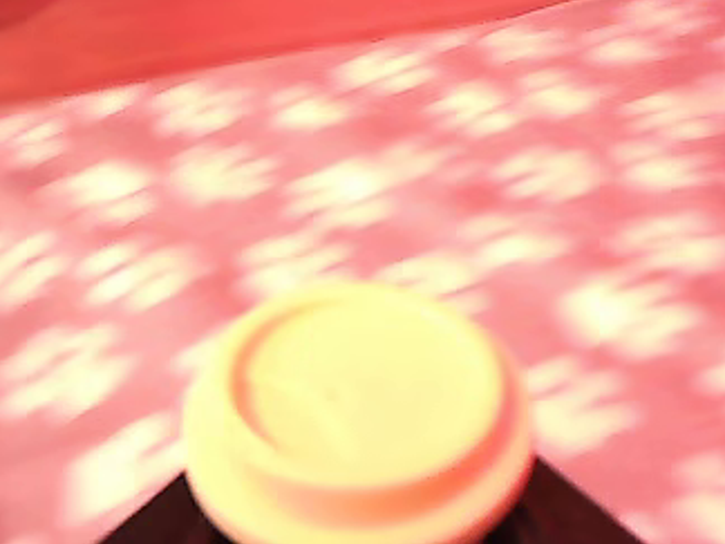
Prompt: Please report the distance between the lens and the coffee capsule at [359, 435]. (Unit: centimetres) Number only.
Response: 9.8

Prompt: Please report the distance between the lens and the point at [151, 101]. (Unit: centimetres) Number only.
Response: 38.6

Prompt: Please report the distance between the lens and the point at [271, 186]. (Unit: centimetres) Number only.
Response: 34.7

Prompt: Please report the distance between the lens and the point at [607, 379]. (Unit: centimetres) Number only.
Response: 28.6

